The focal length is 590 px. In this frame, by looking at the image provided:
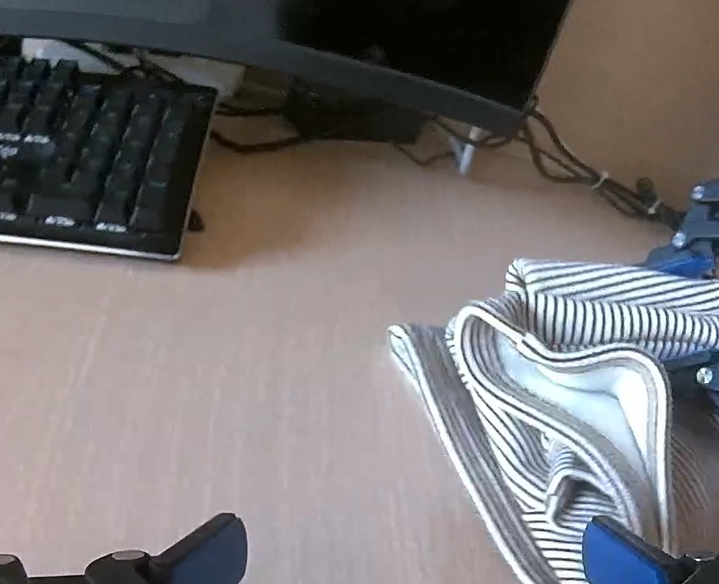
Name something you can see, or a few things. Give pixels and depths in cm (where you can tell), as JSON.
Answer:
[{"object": "striped cloth", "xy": [577, 396]}, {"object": "desk", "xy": [95, 412], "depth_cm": 21.1}]

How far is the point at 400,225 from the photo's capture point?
15.14 inches

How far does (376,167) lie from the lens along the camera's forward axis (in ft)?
1.466

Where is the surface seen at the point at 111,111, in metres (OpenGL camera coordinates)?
(-0.140, 0.105, -0.303)

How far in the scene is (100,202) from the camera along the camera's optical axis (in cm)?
27.3

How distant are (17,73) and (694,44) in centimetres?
55.6

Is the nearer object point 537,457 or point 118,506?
point 118,506

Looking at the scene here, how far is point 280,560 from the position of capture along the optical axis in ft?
0.600

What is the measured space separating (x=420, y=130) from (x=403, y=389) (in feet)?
0.998

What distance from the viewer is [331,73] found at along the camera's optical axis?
311mm

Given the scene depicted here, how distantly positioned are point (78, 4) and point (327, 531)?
0.983ft

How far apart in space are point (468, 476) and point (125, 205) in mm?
205

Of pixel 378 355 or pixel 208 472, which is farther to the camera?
pixel 378 355

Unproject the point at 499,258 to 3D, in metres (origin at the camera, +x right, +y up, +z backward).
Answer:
(0.092, 0.023, -0.386)

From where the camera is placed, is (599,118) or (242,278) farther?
(599,118)

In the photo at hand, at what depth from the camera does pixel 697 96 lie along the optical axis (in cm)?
50.0

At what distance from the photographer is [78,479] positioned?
0.185m

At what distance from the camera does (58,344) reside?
0.231m
